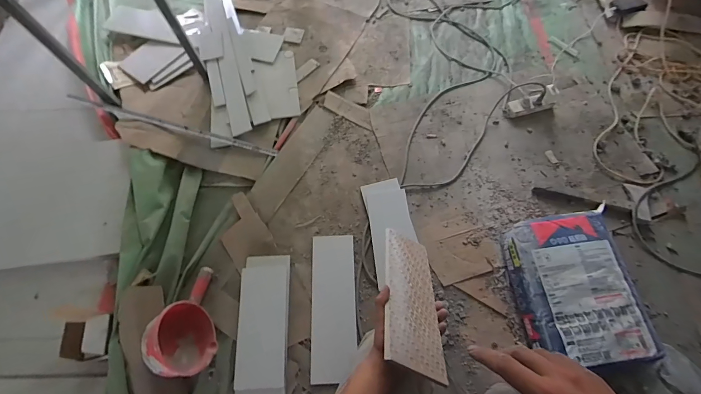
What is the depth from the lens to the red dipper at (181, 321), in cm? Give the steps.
Edges: (213, 272), (140, 347)
True size across the line of sight: about 26.8 cm
Size in the image = sqrt((213 - 140)^2 + (347 - 272)^2) = 105 px
Focal length: about 350 px
Depth = focal length * true size / size in the image = 350 * 26.8 / 105 = 89.3 cm
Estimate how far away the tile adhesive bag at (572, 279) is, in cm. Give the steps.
Edges: (539, 217), (605, 365)
True size across the line of sight: about 44.2 cm
Size in the image = sqrt((605 - 539)^2 + (365 - 217)^2) = 162 px
Depth = focal length * true size / size in the image = 350 * 44.2 / 162 = 95.5 cm
